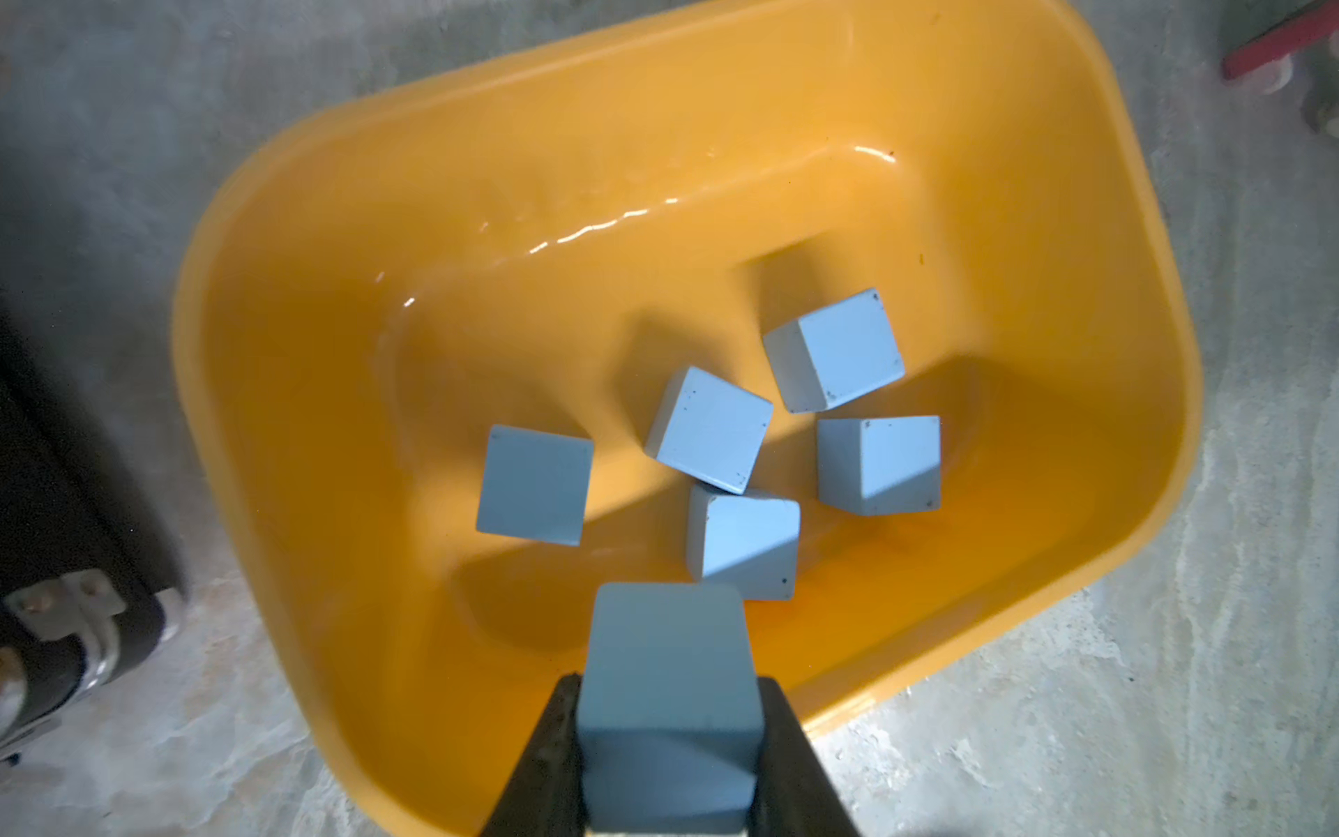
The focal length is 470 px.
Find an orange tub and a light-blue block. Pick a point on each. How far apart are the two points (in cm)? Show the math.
Orange tub: pixel (291, 290), depth ≈ 11.8 cm
Light-blue block: pixel (667, 637), depth ≈ 9.3 cm
Difference across the image ≈ 11.8 cm
Depth difference = 11.8 − 9.3 = 2.5 cm
Distance = √(difference across the image² + depth difference²) = √(11.8² + 2.5²) = 12.1 cm
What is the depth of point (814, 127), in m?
0.17
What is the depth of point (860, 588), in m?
0.16
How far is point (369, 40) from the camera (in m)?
0.17
